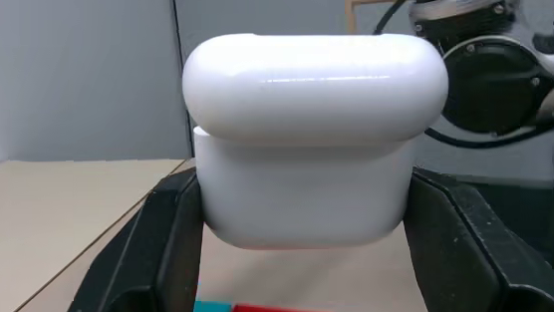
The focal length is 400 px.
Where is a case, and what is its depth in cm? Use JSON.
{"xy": [315, 143], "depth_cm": 7.5}
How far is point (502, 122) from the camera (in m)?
0.257
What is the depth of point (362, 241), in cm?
8.9
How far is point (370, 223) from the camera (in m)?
0.087
